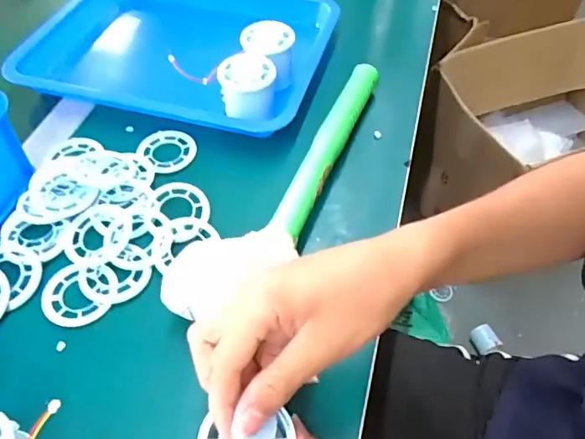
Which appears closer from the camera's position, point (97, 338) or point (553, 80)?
point (97, 338)

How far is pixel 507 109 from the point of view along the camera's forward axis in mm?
1250

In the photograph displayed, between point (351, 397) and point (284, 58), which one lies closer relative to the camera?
point (351, 397)

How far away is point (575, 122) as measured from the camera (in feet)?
4.10

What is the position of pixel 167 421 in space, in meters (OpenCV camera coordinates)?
(-0.087, 0.141, 0.338)

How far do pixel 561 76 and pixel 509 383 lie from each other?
38.41 inches

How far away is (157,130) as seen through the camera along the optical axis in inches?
19.79

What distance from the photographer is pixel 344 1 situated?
28.11 inches

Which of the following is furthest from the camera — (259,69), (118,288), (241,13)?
(241,13)

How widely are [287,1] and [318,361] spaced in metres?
0.50

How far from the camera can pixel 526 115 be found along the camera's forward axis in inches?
49.06

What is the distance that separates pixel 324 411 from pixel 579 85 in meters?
1.22

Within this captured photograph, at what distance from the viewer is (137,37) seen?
2.205 feet

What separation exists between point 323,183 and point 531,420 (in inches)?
11.74

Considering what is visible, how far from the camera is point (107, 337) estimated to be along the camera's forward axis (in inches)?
14.56

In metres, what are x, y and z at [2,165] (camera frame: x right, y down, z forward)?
(-0.253, -0.047, 0.425)

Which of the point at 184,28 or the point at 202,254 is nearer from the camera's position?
the point at 202,254

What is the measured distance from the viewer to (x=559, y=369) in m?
0.48

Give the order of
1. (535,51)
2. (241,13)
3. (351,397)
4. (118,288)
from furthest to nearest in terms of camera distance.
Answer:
(535,51) > (241,13) > (118,288) > (351,397)

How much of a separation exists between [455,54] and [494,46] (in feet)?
0.31

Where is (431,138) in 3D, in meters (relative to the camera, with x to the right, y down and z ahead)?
(0.302, -0.176, 1.059)

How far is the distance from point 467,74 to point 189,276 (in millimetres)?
1014

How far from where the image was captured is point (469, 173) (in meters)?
1.11
